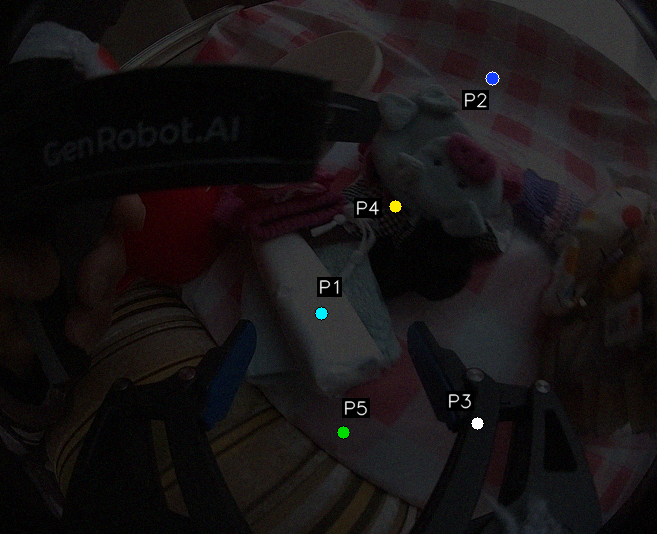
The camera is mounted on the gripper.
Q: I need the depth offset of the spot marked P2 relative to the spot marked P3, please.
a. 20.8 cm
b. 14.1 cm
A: a. 20.8 cm
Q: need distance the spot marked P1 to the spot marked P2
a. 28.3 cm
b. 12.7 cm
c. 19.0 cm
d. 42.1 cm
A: d. 42.1 cm
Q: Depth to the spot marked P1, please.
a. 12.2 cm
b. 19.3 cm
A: a. 12.2 cm
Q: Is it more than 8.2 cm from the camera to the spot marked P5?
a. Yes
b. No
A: a. Yes
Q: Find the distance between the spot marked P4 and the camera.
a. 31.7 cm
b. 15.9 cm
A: b. 15.9 cm
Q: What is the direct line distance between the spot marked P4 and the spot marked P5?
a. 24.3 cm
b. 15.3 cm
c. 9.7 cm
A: b. 15.3 cm
